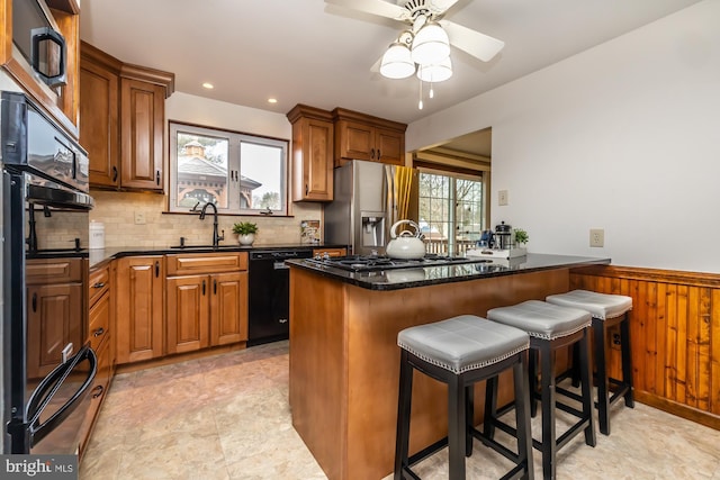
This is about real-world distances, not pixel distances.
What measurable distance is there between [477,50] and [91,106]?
9.16ft

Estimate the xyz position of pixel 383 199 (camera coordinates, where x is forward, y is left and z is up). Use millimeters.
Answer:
(3631, -268, 471)

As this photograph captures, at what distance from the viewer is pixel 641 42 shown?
2.07 metres

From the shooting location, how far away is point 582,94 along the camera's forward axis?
237 cm

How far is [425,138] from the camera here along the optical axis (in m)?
3.78

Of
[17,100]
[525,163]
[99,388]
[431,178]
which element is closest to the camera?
[17,100]

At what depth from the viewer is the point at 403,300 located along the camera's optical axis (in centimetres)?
145

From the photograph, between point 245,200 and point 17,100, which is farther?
point 245,200

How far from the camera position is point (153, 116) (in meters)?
2.74

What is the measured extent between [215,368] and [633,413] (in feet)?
9.69

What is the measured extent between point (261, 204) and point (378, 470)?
2.91 metres

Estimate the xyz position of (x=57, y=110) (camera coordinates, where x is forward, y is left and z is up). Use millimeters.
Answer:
(1098, 1062, 455)

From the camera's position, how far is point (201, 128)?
3258 mm

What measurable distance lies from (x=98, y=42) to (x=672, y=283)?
4233 mm

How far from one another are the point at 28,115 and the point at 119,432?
1742 millimetres

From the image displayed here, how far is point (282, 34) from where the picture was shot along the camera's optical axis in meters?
2.16

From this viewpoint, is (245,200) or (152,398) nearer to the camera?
(152,398)

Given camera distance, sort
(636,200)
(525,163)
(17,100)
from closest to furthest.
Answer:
(17,100) → (636,200) → (525,163)

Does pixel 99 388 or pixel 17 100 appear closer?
pixel 17 100

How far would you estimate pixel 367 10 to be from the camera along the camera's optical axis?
1.53m

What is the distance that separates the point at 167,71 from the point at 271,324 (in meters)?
2.44

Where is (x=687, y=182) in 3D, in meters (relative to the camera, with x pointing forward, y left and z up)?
(1.89, -1.98, 0.35)

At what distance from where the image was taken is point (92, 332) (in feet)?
5.57
